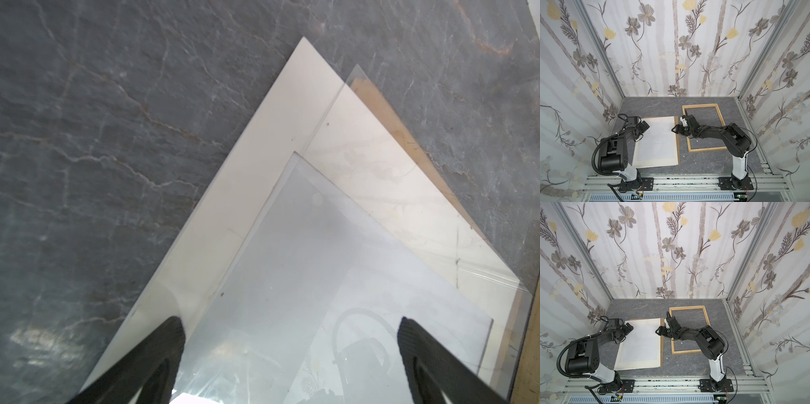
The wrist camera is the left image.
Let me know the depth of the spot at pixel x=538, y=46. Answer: 23.8 cm
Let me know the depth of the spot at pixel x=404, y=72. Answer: 15.2 cm
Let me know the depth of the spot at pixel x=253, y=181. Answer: 11.0 cm
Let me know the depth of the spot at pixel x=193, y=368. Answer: 10.3 cm
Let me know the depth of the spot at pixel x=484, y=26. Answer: 19.1 cm
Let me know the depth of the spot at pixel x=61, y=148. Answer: 8.6 cm
